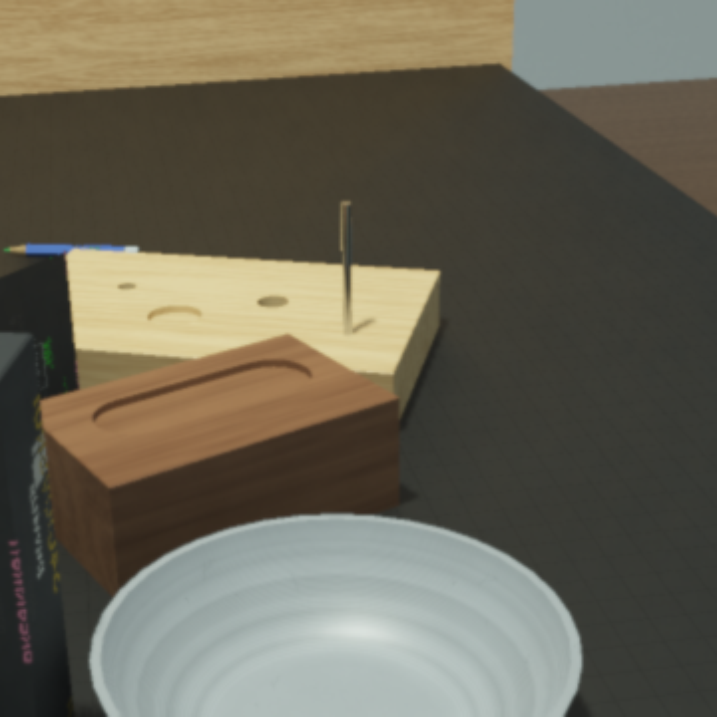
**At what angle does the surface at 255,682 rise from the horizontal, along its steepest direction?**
2 degrees

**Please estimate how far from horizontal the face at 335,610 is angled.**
39 degrees

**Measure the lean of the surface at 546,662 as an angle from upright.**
33 degrees

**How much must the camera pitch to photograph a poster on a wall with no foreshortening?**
24 degrees

